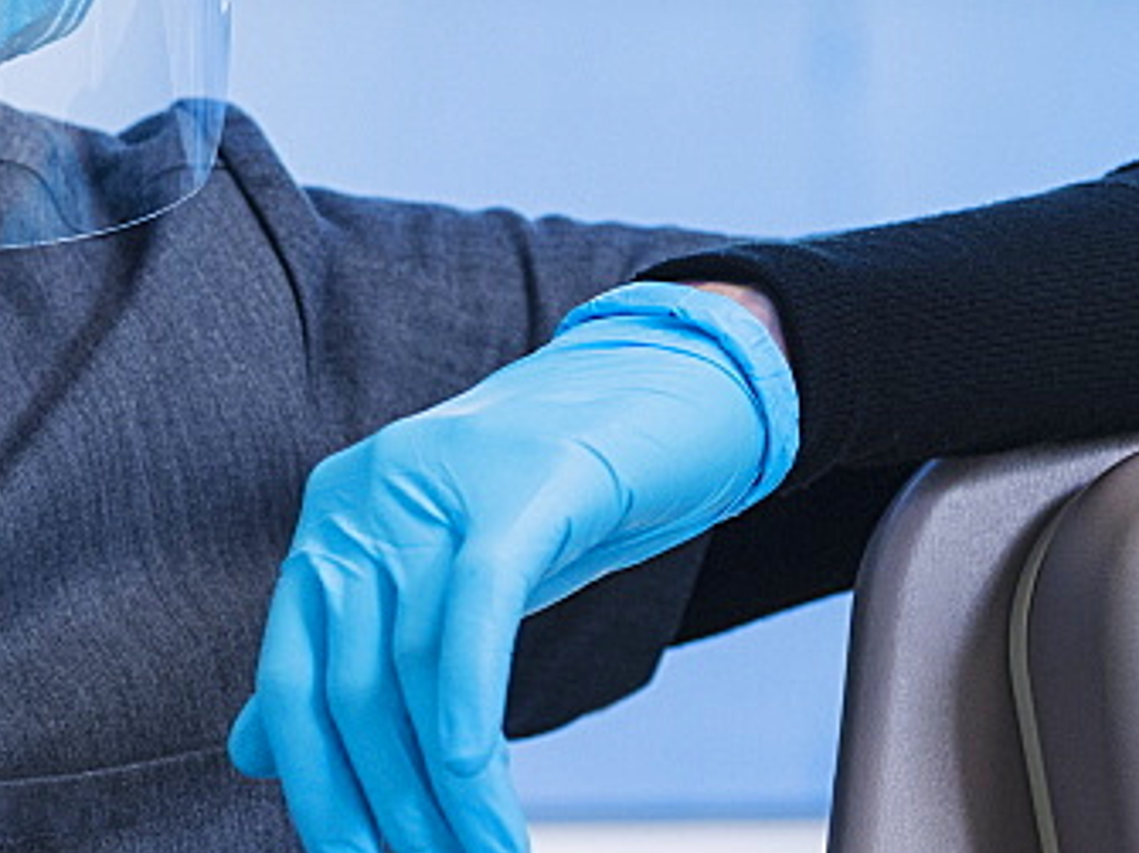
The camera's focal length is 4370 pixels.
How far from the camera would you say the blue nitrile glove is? about 77.8 cm
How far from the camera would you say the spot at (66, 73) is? about 89.4 cm
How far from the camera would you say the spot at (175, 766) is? about 89.4 cm
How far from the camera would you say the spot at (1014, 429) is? about 84.8 cm
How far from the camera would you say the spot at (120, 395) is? about 91.8 cm
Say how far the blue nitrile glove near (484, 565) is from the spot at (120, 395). about 15.5 cm
